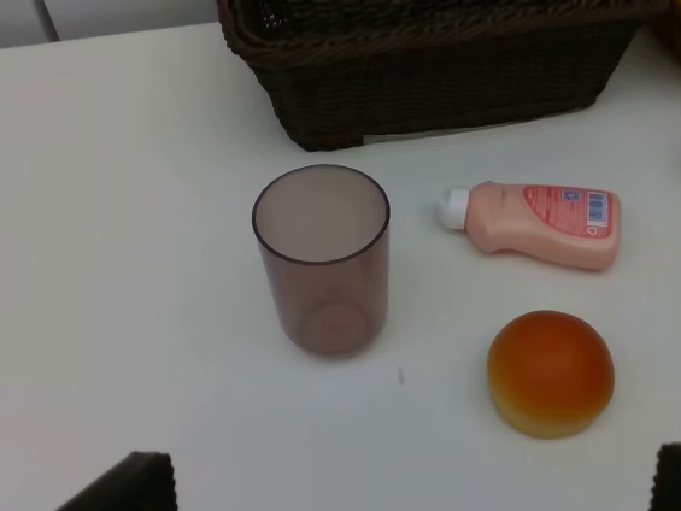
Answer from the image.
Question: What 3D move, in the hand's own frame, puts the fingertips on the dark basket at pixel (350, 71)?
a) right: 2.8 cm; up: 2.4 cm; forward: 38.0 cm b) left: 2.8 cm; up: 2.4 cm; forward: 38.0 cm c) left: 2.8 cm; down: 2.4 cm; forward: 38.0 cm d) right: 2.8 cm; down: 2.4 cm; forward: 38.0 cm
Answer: b

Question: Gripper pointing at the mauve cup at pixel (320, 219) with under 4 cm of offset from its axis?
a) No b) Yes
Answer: a

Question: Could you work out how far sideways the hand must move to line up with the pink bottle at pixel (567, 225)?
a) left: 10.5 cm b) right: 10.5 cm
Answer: b

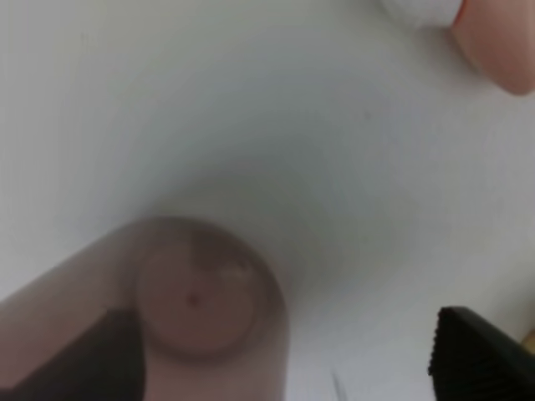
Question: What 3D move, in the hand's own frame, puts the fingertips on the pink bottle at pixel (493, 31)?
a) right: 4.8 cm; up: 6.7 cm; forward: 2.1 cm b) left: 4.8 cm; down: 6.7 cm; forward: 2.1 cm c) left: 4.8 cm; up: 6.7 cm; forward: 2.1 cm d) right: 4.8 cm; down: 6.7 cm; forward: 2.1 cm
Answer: a

